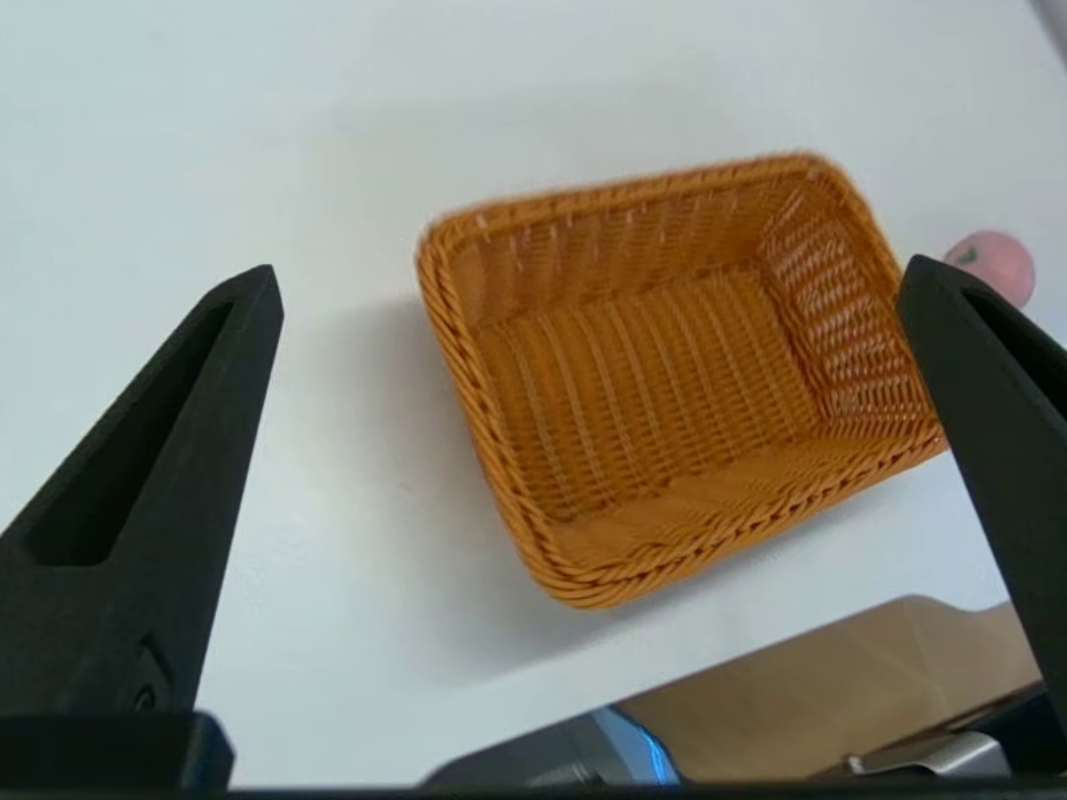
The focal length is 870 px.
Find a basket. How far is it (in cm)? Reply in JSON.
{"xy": [607, 194], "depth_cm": 46.7}
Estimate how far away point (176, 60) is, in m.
0.509
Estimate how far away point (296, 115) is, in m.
0.525
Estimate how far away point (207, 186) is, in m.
0.486
